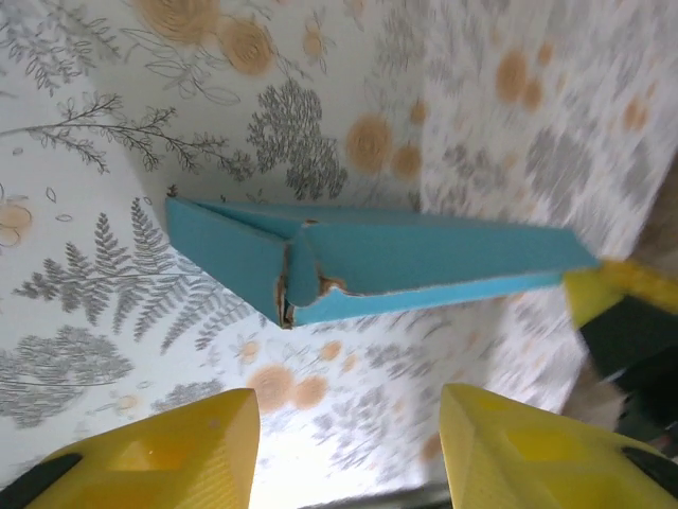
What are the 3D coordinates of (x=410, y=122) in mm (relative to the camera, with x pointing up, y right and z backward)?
(102, 52, -316)

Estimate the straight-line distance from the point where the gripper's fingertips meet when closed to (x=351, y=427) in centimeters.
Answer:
31.1

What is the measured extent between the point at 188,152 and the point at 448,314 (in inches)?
11.69

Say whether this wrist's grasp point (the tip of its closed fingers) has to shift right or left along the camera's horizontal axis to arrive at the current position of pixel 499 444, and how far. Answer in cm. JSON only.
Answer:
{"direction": "right", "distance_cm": 2.3}

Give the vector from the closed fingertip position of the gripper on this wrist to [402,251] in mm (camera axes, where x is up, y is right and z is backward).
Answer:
(35, 19, -49)

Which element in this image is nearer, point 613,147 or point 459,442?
point 459,442

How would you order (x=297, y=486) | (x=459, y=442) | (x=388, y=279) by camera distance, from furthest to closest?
1. (x=297, y=486)
2. (x=388, y=279)
3. (x=459, y=442)

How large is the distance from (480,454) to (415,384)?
372mm

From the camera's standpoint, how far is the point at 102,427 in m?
0.241

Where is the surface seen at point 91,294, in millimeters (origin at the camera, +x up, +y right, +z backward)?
(-21, -133, -217)

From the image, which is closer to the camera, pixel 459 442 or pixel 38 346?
pixel 459 442

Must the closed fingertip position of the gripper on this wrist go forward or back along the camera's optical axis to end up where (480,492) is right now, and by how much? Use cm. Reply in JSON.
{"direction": "back", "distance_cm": 2.6}

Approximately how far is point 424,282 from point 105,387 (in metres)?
0.203

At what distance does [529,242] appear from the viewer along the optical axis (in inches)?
7.96

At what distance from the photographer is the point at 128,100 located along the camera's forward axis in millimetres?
202

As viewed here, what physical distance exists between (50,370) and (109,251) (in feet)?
0.230

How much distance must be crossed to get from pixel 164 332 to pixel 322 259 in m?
0.167

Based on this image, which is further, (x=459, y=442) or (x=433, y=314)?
(x=433, y=314)

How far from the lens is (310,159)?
27.3 centimetres

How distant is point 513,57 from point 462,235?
27.9cm

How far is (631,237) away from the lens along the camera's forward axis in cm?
67.3

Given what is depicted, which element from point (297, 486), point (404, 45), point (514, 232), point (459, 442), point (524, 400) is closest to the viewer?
point (459, 442)

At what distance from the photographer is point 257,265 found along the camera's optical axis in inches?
5.67

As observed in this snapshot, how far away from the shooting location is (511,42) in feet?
1.177

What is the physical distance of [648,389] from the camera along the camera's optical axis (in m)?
0.222

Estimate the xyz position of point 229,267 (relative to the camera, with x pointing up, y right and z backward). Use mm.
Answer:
(-5, -45, -165)

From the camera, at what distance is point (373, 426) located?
39.9 cm
